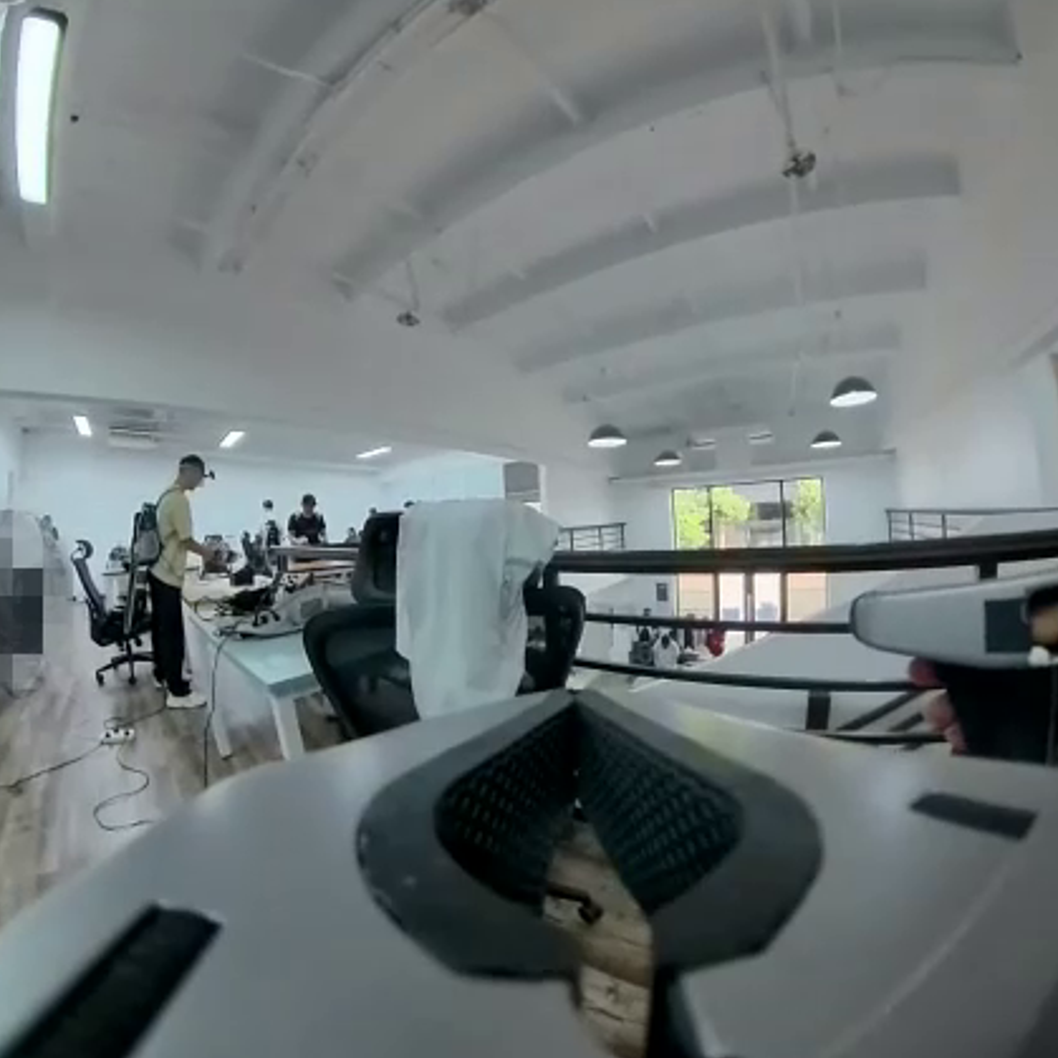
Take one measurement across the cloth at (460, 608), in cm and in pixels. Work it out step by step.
Physical span ≈ 18.3 cm
Opposite edges: (397, 608), (523, 608)
Span in pixels = 523 − 397 = 126 px
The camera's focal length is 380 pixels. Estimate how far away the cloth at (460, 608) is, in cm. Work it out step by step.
Distance from the camera = focal length × physical span ÷ span in pixels = 380 × 18.3 ÷ 126 = 55.2 cm
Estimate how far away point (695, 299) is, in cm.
407.4
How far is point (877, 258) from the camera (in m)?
2.877
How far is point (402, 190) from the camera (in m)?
2.283
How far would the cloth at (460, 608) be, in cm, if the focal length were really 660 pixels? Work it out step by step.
Distance from the camera = focal length × physical span ÷ span in pixels = 660 × 18.3 ÷ 126 = 95.9 cm
